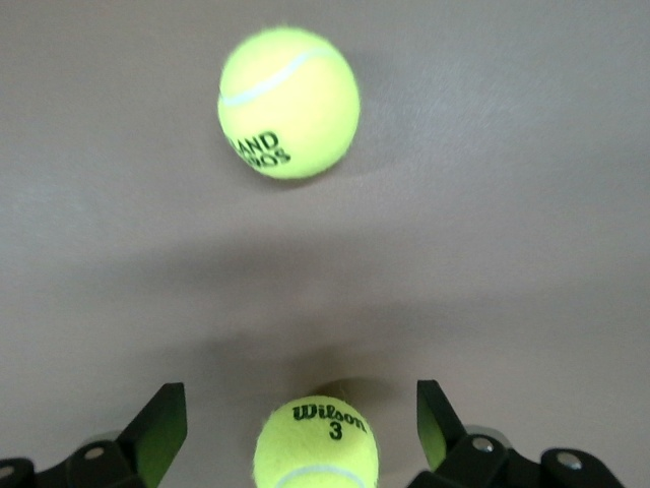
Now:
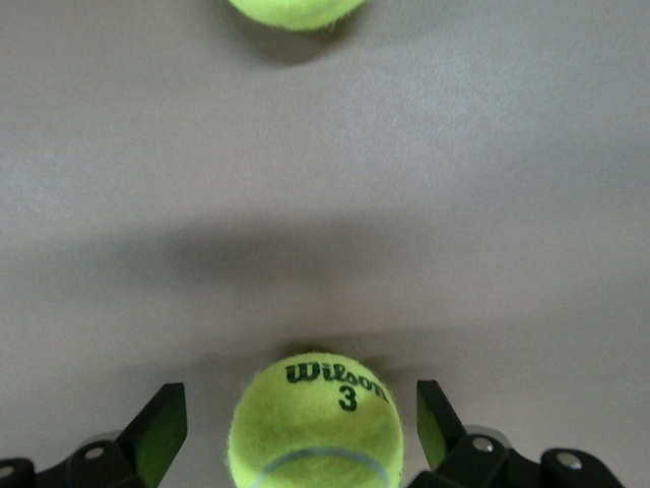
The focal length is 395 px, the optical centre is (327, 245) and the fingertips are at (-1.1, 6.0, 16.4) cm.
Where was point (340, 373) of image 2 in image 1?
[331, 412]
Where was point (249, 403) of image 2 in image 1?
[267, 435]
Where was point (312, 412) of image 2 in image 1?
[310, 441]
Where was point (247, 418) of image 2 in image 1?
[266, 446]
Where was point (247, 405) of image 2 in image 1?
[266, 436]
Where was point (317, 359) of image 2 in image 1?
[315, 401]
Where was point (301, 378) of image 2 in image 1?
[303, 416]
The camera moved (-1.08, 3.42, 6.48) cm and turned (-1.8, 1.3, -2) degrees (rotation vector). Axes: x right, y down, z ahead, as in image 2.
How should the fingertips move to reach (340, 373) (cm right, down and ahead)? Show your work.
In image 1: (331, 412)
Lens distortion: small
With the camera's turn undone = (331, 412) rotated by (1.8, -1.3, 2) degrees = (317, 397)
Parallax in y = 397 - 373 = 24 px
Pixels from centre = 397 - 245 = 152 px
Depth = (focal length · move down - pixels from centre · move ahead) / parallax = (395 · 3.42 - 152 · 6.48) / 24 = (1350.9 - 984.96) / 24 = 365.94 / 24 = 15.2 cm
Right of the camera = (x - centre x) · depth / focal length = (340 - 327) · 15.2 / 395 = 0.5 cm
Down from the camera = (y - centre y) · depth / focal length = (373 - 245) · 15.2 / 395 = 4.9 cm
From the fingertips = (right, down, depth) - fingertips = (0.5, 4.9, 15.2) - (-1.1, 6.0, 16.4) = (1.6, -1.1, -1.2) cm
Would closing now pinch that exact spot? maybe
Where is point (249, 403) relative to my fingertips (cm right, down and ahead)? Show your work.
In image 1: (267, 435)
Lens distortion: small, but the shift is too small to rely on once the turn is undone
Depth by eye ≈ 14.9 cm
Right of the camera = (x - centre x) · depth / focal length = (249 - 327) · 14.9 / 395 = -2.9 cm
Down from the camera = (y - centre y) · depth / focal length = (403 - 245) · 14.9 / 395 = 6.0 cm
From the fingertips = (right, down, depth) - fingertips = (-2.9, 6.0, 14.9) - (-1.1, 6.0, 16.4) = (-1.8, 0.0, -1.5) cm
Would closing now pinch that exact spot? yes
